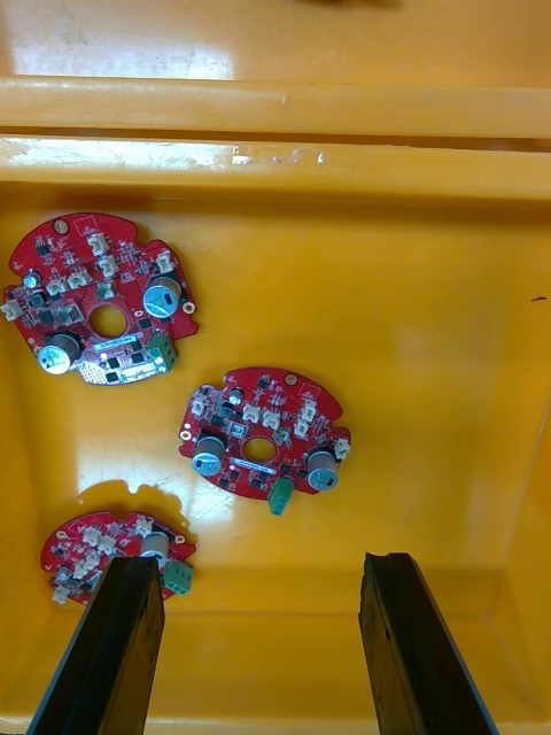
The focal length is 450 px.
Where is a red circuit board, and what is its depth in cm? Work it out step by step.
Location: (278, 404)
Edge pixels: (187, 407), (341, 459)
Span in pixels = sqrt((341 - 187)**2 + (459 - 407)**2) = 163 px
True span ~ 8.8 cm
Distance from the camera = focal length * true span / span in pixels = 450 * 8.8 / 163 = 24.3 cm
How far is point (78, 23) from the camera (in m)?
0.19
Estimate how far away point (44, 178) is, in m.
0.16
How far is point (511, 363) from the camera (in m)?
0.25
